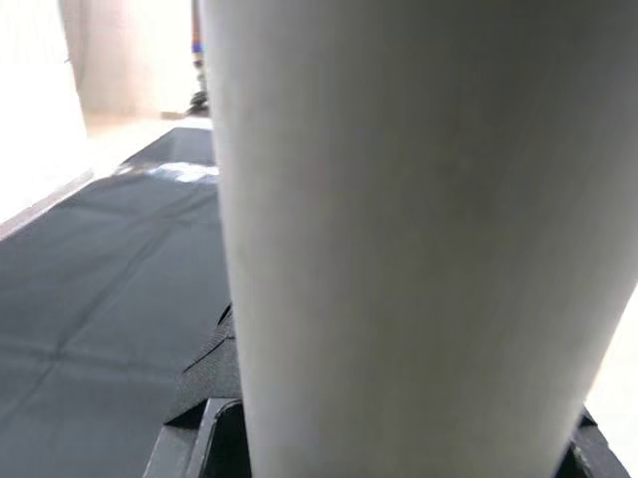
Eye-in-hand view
<question>Work out how far pixel (363, 442) is from pixel (501, 167). (in millimeters)</question>
<answer>My estimate is 43 millimetres.</answer>
<question>Along the viewing direction, how far away is pixel (273, 32) in millimeters?</question>
<answer>It's roughly 42 millimetres from the lens.</answer>
<question>Depth of pixel (370, 402) from the viewer in millimeters?</question>
<answer>It's roughly 55 millimetres from the lens.</answer>
<question>Along the viewing direction, how far away is pixel (501, 167) in millimeters?</question>
<answer>Looks like 42 millimetres.</answer>
<question>Distance of pixel (337, 15) from the lens in millimeters?</question>
<answer>39 millimetres, roughly.</answer>
<question>Camera-to-pixel (397, 25) range in millimeters?</question>
<answer>I'd estimate 39 millimetres.</answer>
<question>If you measured straight from pixel (370, 402) to pixel (397, 25) with a ruler, what would you get in millimeters?</question>
<answer>Best guess: 46 millimetres.</answer>
